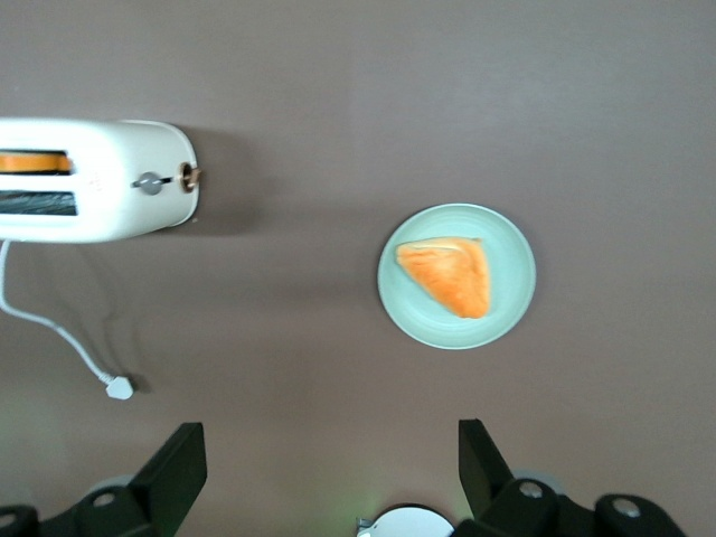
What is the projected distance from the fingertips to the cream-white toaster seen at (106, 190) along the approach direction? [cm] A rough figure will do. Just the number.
30
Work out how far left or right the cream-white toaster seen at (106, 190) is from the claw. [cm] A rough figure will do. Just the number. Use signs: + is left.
25
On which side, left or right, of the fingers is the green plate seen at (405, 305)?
right
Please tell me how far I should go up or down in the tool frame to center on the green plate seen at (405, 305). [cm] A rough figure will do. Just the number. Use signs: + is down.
5
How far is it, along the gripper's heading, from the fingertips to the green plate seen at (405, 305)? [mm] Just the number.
434
